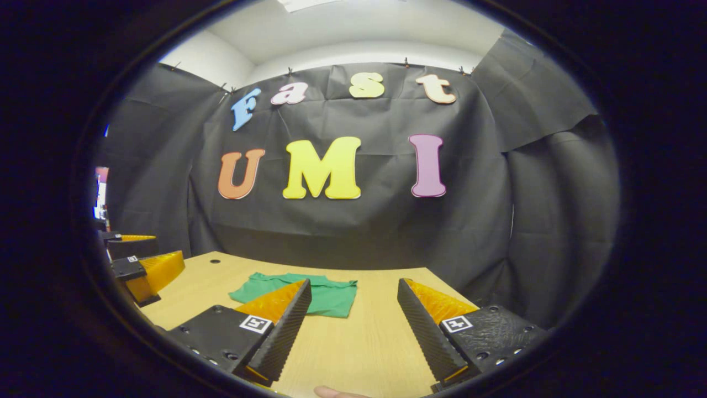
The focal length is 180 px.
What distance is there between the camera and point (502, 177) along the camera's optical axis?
1.990ft

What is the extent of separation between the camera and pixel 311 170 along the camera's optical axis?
76.6 cm

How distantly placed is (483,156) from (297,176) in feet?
2.90

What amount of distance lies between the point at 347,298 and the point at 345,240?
297 mm

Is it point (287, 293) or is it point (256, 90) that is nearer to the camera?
point (287, 293)

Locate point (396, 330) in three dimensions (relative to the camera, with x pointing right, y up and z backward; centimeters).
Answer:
(9.8, -33.8, -30.7)

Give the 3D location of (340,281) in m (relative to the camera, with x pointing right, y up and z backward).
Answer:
(-0.055, -0.331, -0.617)

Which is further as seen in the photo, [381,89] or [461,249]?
[381,89]

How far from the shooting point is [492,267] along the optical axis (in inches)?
22.49

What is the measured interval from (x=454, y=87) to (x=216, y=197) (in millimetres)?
1579

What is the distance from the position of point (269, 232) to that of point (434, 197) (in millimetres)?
745

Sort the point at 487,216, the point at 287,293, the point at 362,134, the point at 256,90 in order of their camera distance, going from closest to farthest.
the point at 287,293 < the point at 487,216 < the point at 362,134 < the point at 256,90

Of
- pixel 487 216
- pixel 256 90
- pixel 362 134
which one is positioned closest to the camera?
pixel 487 216

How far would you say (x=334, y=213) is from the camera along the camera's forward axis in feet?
2.41

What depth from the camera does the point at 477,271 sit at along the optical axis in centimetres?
59.9

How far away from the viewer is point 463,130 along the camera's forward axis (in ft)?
2.23

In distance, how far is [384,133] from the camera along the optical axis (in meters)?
0.76

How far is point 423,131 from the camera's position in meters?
0.72

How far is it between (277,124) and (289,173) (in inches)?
14.23

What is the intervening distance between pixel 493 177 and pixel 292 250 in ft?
3.29

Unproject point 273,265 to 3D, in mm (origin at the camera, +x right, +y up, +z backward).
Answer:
(-385, -324, -727)

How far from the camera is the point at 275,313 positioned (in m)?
0.08

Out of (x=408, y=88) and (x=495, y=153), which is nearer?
(x=495, y=153)
